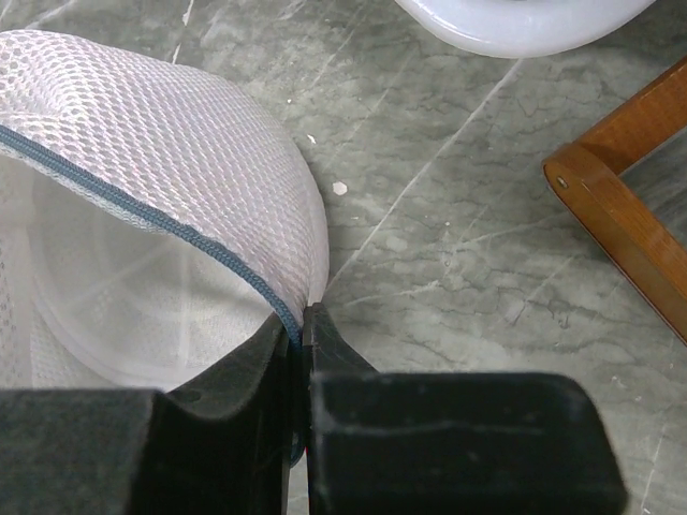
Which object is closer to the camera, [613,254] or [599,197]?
[599,197]

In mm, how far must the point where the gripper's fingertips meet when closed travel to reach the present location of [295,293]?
14

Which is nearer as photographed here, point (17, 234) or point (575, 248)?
point (17, 234)

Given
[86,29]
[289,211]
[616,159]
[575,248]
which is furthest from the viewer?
[86,29]

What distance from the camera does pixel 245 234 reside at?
0.134 meters

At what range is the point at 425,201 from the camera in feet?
0.733

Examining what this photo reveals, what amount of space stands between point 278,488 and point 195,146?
0.105m

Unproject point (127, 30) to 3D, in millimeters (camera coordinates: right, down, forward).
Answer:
(-128, -134, 266)

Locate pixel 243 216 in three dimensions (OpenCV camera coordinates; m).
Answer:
(-0.030, -0.012, 0.138)

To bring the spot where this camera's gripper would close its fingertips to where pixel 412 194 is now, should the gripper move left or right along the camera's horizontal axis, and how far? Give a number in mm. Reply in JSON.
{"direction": "right", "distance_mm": 46}

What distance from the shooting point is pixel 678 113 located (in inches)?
7.05

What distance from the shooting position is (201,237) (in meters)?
0.121

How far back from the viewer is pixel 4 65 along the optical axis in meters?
0.145

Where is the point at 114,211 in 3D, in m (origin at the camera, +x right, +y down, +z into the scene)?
(-0.063, -0.012, 0.123)

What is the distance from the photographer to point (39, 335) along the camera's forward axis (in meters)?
0.179

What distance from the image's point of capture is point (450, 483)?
0.030 metres

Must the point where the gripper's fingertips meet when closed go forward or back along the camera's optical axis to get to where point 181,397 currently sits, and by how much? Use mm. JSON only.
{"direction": "back", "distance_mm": 77}

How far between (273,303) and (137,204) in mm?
44

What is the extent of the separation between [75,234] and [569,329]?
21.4 cm

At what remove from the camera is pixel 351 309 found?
23.0 centimetres

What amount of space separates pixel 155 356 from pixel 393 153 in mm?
150

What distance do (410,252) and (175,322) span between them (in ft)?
0.386

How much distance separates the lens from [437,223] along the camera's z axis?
0.222 metres

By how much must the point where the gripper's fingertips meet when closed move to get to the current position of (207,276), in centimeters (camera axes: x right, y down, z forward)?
(-5.3, -0.9, 7.5)

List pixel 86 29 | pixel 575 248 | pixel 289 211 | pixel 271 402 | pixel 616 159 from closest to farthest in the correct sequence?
pixel 271 402
pixel 289 211
pixel 616 159
pixel 575 248
pixel 86 29

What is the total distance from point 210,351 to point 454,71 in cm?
17.7

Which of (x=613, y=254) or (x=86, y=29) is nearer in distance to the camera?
(x=613, y=254)
